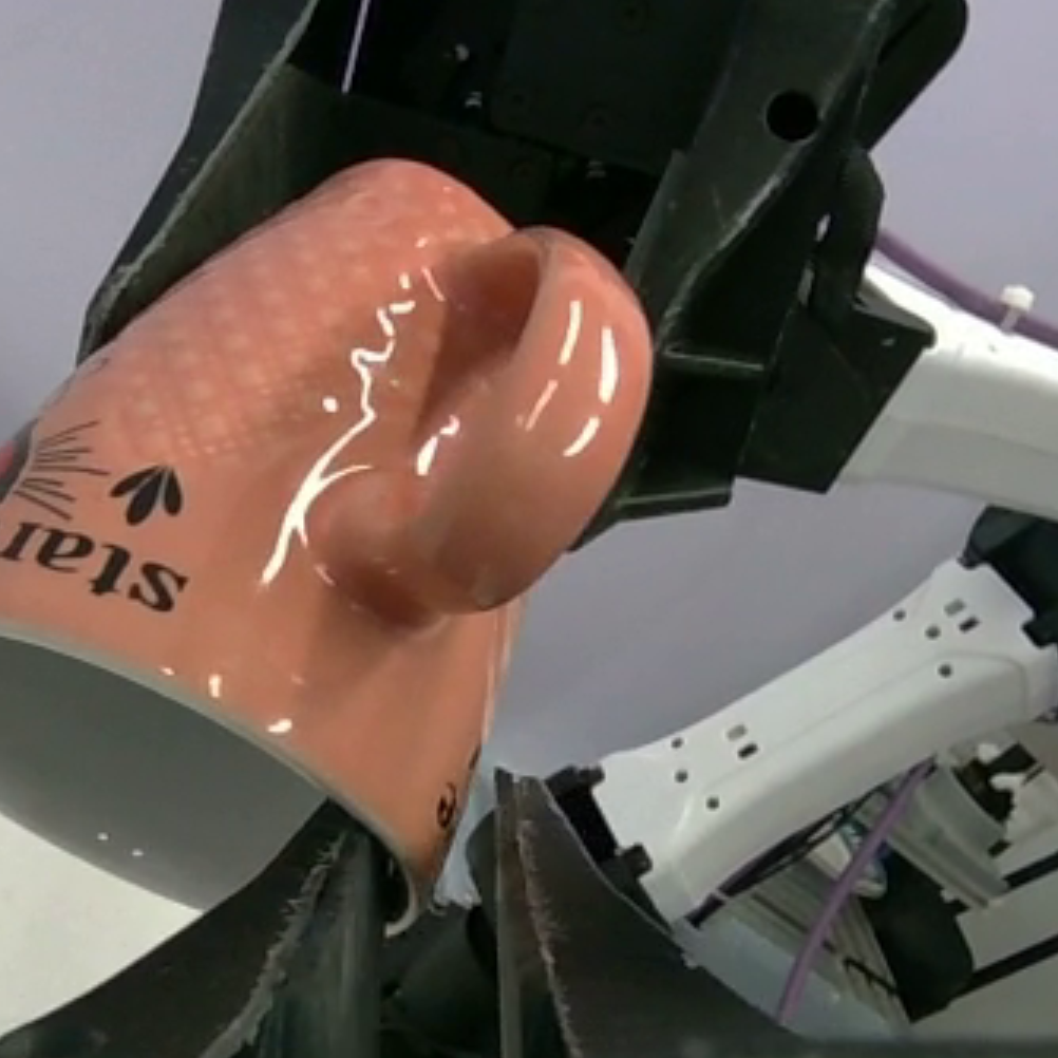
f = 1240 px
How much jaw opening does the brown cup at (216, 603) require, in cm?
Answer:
5.8
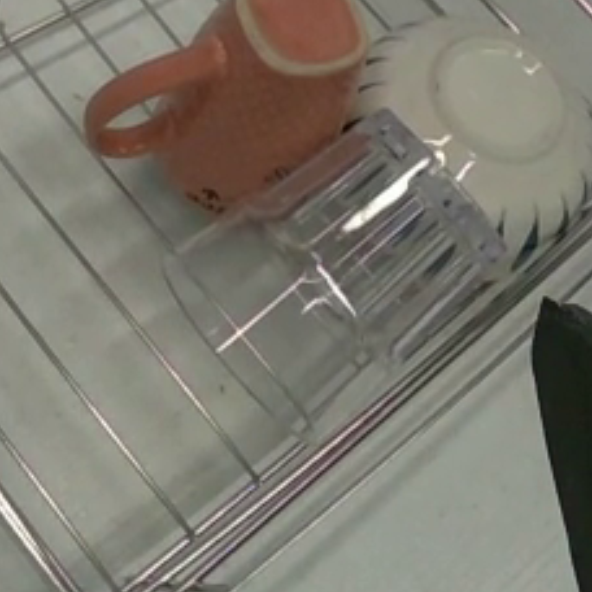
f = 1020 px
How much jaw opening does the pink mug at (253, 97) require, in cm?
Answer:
5.6
